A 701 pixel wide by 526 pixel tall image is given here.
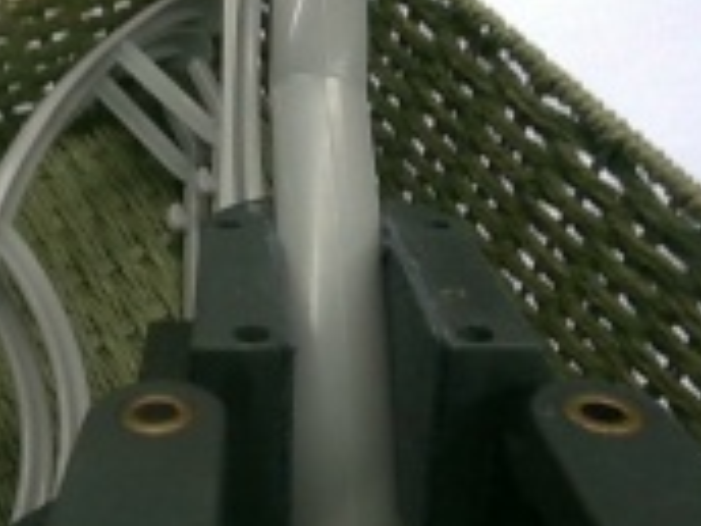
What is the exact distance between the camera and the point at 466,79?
0.268 meters

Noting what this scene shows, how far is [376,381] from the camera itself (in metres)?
0.097

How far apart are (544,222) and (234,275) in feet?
0.610

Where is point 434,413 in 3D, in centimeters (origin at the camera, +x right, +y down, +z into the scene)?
(0.7, 1.3, 8.2)

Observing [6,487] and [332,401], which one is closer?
[332,401]

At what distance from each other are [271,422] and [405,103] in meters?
0.230

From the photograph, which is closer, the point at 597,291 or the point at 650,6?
the point at 597,291

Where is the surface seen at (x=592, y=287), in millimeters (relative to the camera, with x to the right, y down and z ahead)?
(67, 6, 259)

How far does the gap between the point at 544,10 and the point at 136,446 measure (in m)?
0.443

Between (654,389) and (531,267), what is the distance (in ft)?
0.159

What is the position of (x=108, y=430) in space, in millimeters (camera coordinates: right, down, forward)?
(-19, 13, 70)

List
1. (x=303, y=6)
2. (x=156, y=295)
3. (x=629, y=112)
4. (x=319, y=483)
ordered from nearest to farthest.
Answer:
1. (x=319, y=483)
2. (x=303, y=6)
3. (x=156, y=295)
4. (x=629, y=112)

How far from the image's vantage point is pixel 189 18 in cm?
34.8

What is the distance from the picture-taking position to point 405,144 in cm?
30.5

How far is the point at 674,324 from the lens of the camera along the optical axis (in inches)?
9.52

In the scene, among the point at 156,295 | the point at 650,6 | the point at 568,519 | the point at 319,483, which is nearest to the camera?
the point at 568,519

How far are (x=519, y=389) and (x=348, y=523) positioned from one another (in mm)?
23

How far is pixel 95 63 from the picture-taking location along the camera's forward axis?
0.988 feet

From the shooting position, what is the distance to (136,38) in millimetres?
324

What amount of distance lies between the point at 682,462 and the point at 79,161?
0.308 m

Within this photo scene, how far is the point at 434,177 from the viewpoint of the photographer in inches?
11.68

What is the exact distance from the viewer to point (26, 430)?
0.790 feet
